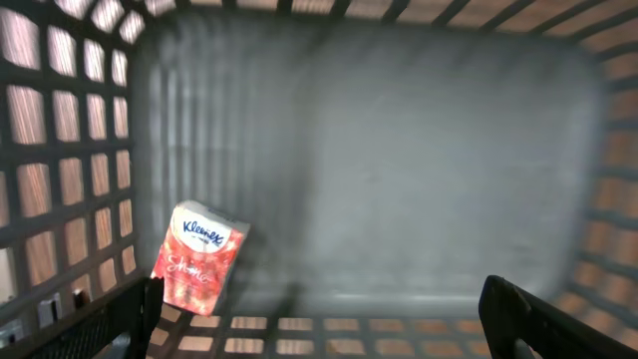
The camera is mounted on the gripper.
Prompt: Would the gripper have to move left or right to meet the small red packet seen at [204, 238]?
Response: Left!

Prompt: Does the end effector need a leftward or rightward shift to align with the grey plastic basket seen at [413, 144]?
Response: Right, no doubt.

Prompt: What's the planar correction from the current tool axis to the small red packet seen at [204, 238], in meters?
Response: Move the gripper 0.079 m left and 0.063 m down.

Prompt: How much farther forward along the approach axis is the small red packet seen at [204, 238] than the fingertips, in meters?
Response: Close to 0.112 m.

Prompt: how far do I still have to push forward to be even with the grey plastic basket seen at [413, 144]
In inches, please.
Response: The grey plastic basket seen at [413, 144]: 6.7 in.

